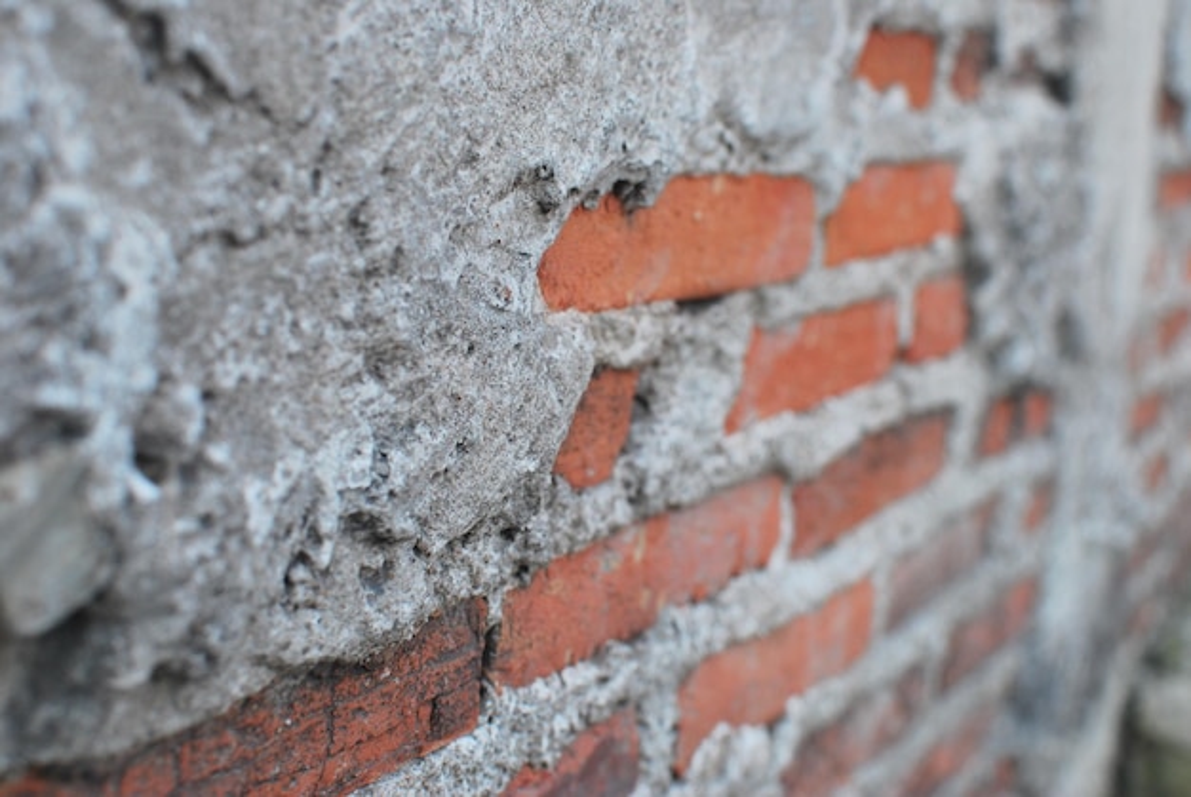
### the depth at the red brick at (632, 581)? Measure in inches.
41.3 in

